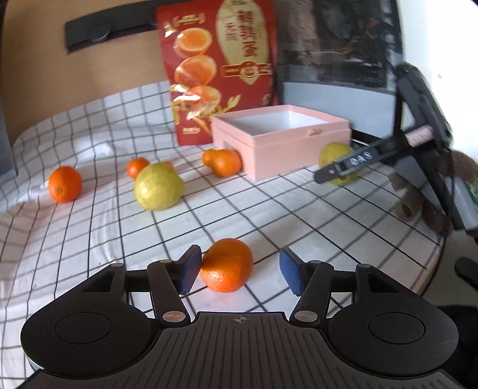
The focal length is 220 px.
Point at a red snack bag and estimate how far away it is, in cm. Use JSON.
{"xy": [221, 69], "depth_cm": 42.1}
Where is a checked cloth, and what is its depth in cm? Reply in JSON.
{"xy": [269, 209], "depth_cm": 26.5}
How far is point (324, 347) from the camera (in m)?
0.05
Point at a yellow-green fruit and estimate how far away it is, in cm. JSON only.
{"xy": [158, 187], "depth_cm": 25.7}
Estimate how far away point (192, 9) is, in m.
0.35
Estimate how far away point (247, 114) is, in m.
0.47
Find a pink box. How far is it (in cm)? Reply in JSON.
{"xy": [280, 144], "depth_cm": 31.1}
